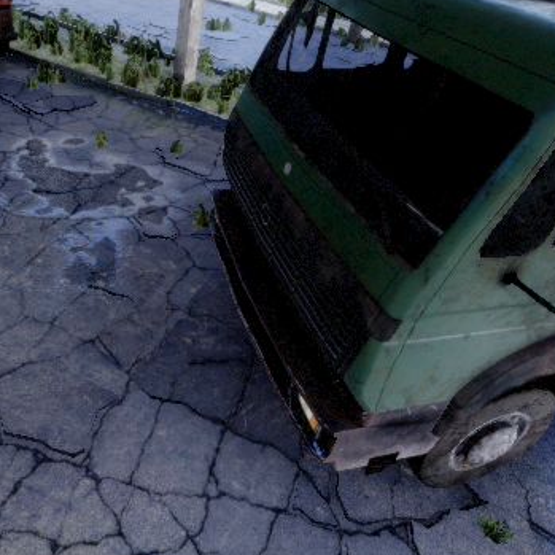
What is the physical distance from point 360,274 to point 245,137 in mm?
1958

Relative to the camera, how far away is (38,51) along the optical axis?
36.8 feet

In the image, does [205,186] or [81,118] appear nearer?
[205,186]

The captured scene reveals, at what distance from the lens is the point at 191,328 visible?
5447mm

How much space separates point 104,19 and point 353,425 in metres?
15.5

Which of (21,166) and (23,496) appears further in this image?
(21,166)

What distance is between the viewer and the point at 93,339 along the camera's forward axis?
5058mm

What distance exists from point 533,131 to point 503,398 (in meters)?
2.33

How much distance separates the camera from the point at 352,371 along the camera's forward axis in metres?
3.02

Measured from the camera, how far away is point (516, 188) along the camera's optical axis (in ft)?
7.81

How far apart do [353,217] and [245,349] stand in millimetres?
2661

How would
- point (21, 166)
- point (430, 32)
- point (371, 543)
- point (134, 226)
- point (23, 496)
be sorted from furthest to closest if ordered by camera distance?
point (21, 166) > point (134, 226) > point (371, 543) > point (23, 496) > point (430, 32)

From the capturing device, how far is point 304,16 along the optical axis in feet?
15.5

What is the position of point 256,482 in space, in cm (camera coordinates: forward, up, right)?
(435, -162, -19)

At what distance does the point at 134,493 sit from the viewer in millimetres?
4039

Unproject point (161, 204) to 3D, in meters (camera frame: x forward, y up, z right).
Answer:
(7.21, 1.09, -1.70)

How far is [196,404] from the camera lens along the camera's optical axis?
4.69m

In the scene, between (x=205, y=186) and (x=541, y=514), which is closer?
(x=541, y=514)

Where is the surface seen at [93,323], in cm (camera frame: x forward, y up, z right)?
(521, -45, -192)

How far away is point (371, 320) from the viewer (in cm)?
282

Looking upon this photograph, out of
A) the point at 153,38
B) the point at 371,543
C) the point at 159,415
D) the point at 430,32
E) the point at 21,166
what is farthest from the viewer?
the point at 153,38

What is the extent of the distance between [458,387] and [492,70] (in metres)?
1.95

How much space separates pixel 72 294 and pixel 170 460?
2196mm
